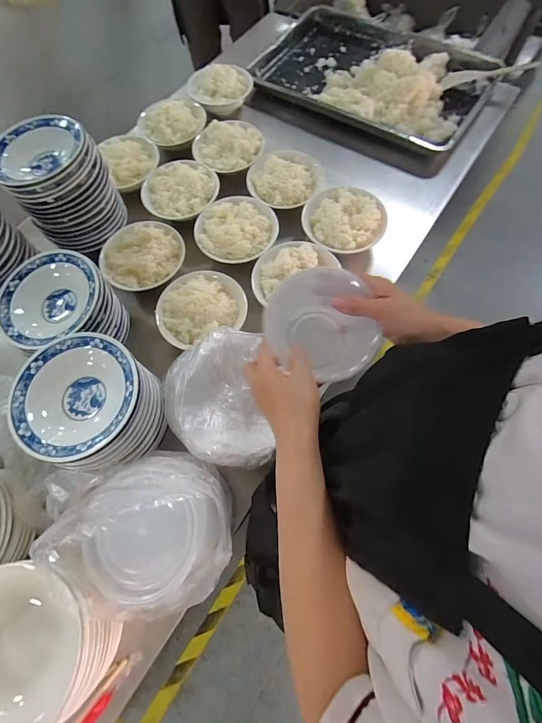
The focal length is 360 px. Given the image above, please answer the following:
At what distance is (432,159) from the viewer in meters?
0.840

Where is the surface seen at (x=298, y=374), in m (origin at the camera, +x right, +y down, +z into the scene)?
(0.030, 0.013, 0.402)

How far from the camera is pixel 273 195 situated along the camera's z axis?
75.7cm

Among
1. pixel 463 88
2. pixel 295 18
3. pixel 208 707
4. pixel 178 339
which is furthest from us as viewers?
pixel 208 707

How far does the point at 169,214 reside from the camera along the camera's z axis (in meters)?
0.750

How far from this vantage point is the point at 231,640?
1.260 m

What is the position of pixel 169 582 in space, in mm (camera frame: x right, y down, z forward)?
(-118, 252, 421)

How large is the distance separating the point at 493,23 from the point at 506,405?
63.52 inches

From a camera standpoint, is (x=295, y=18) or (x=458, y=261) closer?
(x=295, y=18)

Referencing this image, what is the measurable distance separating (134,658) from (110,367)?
0.412 m

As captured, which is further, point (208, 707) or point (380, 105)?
point (208, 707)

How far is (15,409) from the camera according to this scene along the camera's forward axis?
46.7cm

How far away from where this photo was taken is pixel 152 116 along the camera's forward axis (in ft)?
2.796

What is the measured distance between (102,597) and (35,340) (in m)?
0.369

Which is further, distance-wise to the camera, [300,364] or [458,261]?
[458,261]

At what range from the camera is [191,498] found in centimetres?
41.9

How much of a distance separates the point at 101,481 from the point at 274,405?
283 mm

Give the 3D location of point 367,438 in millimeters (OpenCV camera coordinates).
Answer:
(88, 70, 338)

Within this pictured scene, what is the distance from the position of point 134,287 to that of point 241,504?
0.471 m

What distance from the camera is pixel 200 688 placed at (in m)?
1.217

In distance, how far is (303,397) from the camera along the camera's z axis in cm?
37.4

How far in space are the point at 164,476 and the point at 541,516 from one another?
0.364m

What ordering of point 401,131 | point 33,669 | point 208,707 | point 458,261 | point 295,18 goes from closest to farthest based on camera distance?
point 33,669 → point 401,131 → point 295,18 → point 208,707 → point 458,261
